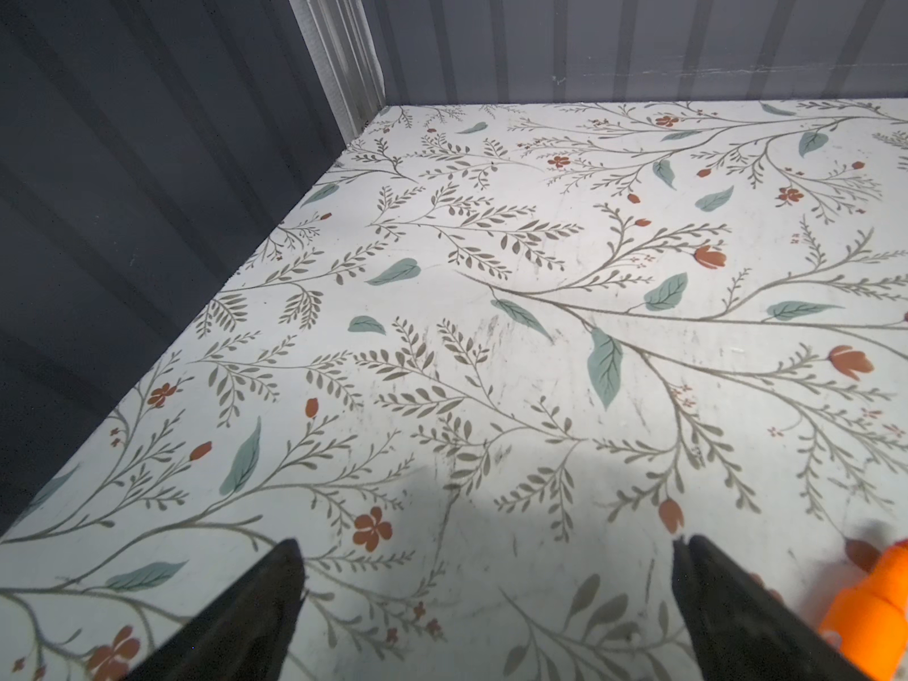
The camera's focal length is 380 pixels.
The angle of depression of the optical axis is 49°.
